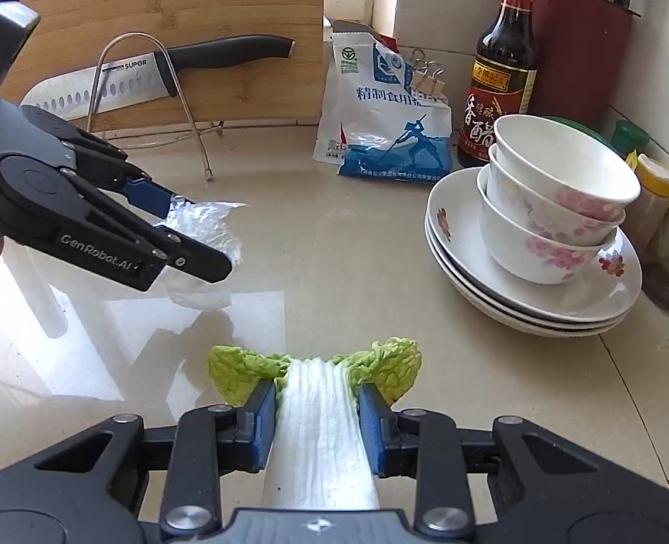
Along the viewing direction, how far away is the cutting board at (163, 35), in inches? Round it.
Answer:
In this image, the depth of the cutting board at (163, 35) is roughly 14 inches.
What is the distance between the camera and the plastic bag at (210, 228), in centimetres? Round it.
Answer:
The depth of the plastic bag at (210, 228) is 23 centimetres.
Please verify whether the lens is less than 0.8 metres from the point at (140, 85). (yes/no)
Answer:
yes
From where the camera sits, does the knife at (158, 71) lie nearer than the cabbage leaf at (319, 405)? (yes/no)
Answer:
no
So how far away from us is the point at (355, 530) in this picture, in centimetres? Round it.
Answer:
The point at (355, 530) lies at roughly 5 centimetres from the camera.
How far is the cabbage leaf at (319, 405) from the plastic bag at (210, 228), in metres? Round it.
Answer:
In the real scene, the cabbage leaf at (319, 405) and the plastic bag at (210, 228) are separated by 0.14 metres, point to point.
